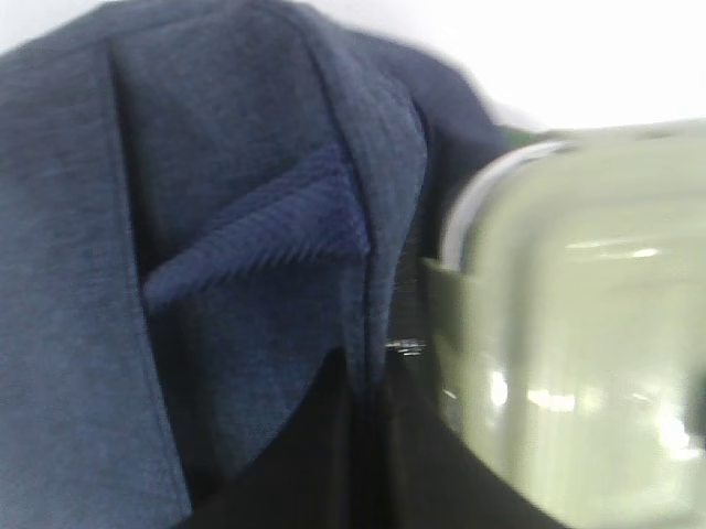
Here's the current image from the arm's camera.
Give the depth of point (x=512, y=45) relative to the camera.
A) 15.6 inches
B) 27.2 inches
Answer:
A
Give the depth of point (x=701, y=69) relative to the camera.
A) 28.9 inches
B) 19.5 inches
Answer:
B
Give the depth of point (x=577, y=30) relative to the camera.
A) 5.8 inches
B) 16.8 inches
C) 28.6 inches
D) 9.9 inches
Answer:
B
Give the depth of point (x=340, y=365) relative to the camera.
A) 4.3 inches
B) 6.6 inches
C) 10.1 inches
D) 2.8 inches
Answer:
A
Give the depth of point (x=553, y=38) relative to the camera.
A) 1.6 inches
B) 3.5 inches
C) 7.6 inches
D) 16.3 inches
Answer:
D
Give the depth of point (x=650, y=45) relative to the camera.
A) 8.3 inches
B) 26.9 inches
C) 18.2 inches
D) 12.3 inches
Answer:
C
